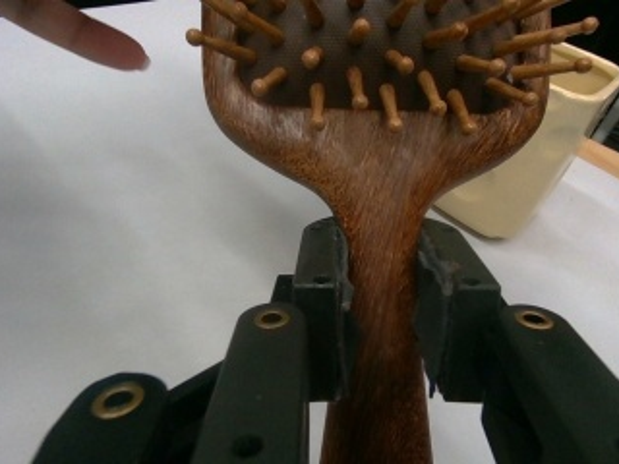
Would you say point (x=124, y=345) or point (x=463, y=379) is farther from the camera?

point (x=124, y=345)

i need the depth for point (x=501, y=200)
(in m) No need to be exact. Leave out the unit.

0.25

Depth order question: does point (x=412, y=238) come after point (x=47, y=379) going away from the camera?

No.

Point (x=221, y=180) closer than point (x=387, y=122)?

No.

